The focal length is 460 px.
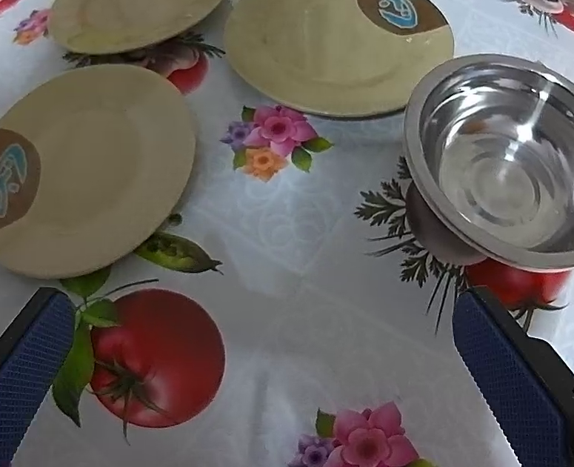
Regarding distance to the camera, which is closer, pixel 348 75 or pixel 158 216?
pixel 158 216

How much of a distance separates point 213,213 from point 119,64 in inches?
4.90

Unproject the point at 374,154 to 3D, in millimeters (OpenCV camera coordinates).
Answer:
(49, -43, 246)

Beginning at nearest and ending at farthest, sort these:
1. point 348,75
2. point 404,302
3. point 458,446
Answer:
point 458,446, point 404,302, point 348,75

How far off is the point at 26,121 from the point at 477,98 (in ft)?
0.92

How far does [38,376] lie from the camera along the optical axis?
0.09 m

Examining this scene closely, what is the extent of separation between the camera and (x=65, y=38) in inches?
11.07

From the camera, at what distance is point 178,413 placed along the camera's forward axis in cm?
18.9

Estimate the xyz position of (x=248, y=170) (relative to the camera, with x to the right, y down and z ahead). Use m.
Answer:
(-0.021, -0.034, 0.244)

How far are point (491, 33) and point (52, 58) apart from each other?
0.33m

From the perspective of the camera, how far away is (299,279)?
216mm

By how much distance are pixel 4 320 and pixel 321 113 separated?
0.21 m

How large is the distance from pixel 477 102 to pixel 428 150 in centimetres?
5.0

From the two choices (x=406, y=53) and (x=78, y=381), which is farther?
(x=406, y=53)

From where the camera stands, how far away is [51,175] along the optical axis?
0.24 m

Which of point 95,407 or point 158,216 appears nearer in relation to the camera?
point 95,407

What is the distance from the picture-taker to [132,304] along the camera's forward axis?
21.2 centimetres

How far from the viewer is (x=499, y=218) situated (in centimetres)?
22.4

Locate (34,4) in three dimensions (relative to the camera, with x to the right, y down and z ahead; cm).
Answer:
(-23.5, -20.4, 33.4)

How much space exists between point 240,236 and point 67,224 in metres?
0.10

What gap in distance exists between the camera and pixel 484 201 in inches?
9.01

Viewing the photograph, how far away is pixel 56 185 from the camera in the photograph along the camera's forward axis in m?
0.24

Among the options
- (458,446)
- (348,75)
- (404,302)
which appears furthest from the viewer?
(348,75)
